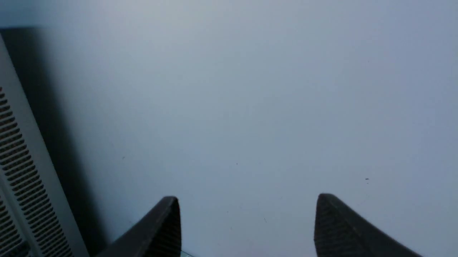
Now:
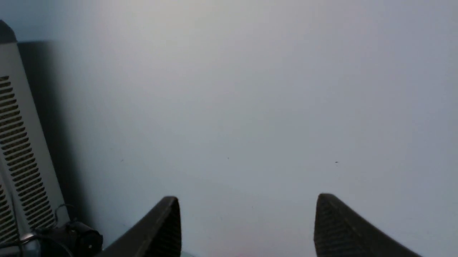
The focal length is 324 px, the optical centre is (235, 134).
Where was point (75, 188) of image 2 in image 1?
[79, 182]
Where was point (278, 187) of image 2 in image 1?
[296, 202]
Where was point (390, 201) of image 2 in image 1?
[438, 230]
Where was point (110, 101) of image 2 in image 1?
[105, 94]
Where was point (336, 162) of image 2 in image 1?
[370, 180]
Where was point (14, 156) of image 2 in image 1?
[6, 154]
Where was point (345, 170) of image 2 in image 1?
[381, 190]
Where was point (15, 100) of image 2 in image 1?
[3, 92]
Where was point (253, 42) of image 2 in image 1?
[267, 29]
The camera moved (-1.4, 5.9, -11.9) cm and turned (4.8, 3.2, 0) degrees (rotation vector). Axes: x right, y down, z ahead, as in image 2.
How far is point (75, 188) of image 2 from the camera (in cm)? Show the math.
Same point in image 1: (79, 182)
Lens distortion: small
Without the rotation = (79, 182) rotated by (-4.8, -3.2, 0) degrees = (53, 212)
Parallax in y = 212 - 188 = 24 px
Pixels from centre = 212 - 134 = 78 px
Depth = (focal length · move down - pixels from centre · move ahead) / parallax = (324 · 5.9 - 78 · (-11.9)) / 24 = (1911.6 - (-928.2)) / 24 = 2839.8 / 24 = 118.3 cm
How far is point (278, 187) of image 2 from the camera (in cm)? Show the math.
Same point in image 1: (296, 202)
Lens distortion: small
Without the rotation = (296, 202) rotated by (-4.8, -3.2, 0) degrees = (279, 230)
Parallax in y = 230 - 187 = 43 px
Pixels from centre = 230 - 134 = 96 px
Depth = (focal length · move down - pixels from centre · move ahead) / parallax = (324 · 5.9 - 96 · (-11.9)) / 43 = (1911.6 - (-1142.4)) / 43 = 3054 / 43 = 71.0 cm
